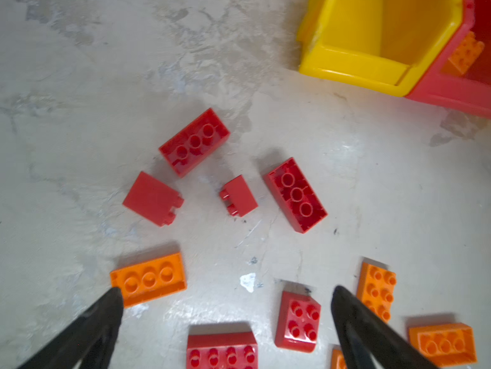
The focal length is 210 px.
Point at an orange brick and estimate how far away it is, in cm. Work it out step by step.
Location: (378, 280)
Edges: (358, 288), (393, 295)
Span in the image = √((393 - 358)² + (295 - 288)²) = 36 px
Actual span ≈ 3.6 cm
Distance from the camera = focal length × actual span / span in the image = 210 × 3.6 / 36 = 21.0 cm
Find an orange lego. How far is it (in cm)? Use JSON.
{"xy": [155, 278], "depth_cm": 19.8}
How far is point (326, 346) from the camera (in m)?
0.21
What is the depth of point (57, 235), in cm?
20.1
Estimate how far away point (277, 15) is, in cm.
25.4
